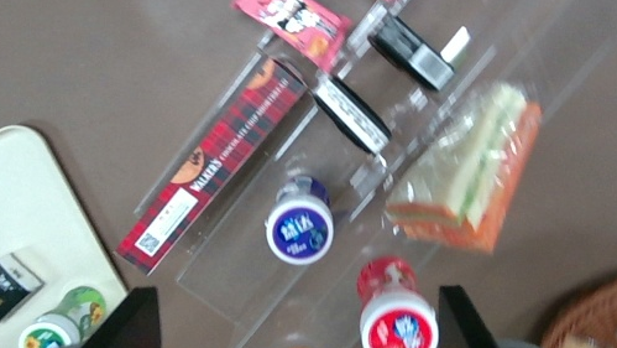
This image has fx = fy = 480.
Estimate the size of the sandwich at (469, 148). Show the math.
Physical size: about 13.7 cm
Endpoints: (434, 240), (495, 82)
Apparent size = sqrt((495 - 434)^2 + (240 - 82)^2) = 169 px
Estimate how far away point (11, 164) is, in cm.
54.6
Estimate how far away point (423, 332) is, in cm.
33.4
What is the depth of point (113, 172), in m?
0.552
